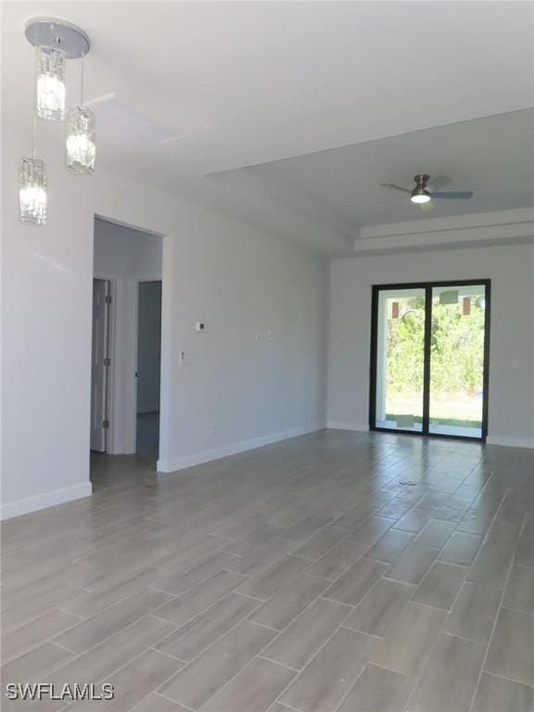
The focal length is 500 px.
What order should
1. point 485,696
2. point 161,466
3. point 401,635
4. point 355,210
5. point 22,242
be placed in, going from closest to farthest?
1. point 485,696
2. point 401,635
3. point 22,242
4. point 161,466
5. point 355,210

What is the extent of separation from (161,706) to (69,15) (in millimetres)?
2945

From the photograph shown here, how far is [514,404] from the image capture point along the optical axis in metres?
7.18

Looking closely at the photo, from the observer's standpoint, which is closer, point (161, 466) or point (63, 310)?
point (63, 310)

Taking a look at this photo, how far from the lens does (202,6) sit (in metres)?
2.25

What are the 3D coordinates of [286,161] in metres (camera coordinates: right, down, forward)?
(0.20, -1.94, 4.99)

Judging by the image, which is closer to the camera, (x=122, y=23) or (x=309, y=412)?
(x=122, y=23)

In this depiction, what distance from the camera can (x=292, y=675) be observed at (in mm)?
2002

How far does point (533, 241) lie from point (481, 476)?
3.59 m

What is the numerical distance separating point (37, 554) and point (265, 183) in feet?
13.8

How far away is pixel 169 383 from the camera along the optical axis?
518 centimetres

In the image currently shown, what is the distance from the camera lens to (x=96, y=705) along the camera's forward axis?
181 centimetres

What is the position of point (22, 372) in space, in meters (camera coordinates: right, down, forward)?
(-1.83, 0.12, 3.76)

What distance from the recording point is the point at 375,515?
3.95m

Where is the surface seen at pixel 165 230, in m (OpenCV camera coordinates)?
(-1.02, -1.27, 5.04)

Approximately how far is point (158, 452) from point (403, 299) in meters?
4.48

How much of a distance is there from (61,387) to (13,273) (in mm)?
970

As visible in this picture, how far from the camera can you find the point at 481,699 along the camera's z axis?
189 cm

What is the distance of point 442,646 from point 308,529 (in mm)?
1498

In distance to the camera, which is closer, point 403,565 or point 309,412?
point 403,565

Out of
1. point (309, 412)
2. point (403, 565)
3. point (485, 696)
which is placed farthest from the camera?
point (309, 412)

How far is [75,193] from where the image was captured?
4.14 metres

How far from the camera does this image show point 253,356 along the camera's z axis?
21.4 feet
